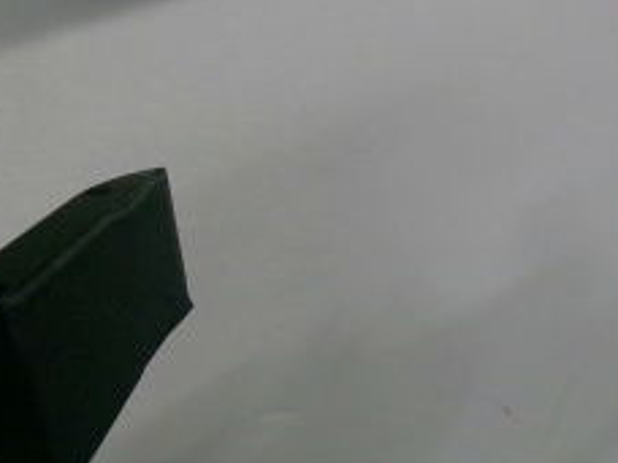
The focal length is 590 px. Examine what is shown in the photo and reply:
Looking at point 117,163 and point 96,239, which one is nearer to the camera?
point 96,239

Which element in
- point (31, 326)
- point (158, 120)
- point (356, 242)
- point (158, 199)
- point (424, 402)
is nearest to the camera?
point (31, 326)

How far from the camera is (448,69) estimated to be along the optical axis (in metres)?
0.175

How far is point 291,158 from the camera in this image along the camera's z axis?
0.160 meters

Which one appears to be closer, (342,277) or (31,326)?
(31,326)

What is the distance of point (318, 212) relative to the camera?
15.1cm

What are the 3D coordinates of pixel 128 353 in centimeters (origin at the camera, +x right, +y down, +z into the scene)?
(-2.4, 1.7, 8.6)

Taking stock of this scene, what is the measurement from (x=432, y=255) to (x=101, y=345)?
0.085 meters

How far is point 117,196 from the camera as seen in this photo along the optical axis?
89mm

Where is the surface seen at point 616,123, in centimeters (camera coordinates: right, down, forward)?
(9.1, -3.2, 16.2)

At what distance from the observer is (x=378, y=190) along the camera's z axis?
15.4cm

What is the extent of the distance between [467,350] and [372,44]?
0.101 metres

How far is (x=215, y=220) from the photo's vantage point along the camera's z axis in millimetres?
151

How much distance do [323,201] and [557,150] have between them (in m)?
0.068

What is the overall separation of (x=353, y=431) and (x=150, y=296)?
5.6cm

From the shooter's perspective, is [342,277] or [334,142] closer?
[342,277]

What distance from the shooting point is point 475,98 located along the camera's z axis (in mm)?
169

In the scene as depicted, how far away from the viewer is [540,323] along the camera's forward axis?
13.2 cm

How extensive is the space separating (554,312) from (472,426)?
3.4 centimetres

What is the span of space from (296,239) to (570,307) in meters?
0.068

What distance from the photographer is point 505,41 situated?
18.1 centimetres

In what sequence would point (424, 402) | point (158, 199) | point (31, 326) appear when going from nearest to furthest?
point (31, 326) → point (158, 199) → point (424, 402)

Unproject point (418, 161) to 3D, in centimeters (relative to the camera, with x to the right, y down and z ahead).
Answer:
(3.0, -1.9, 15.8)
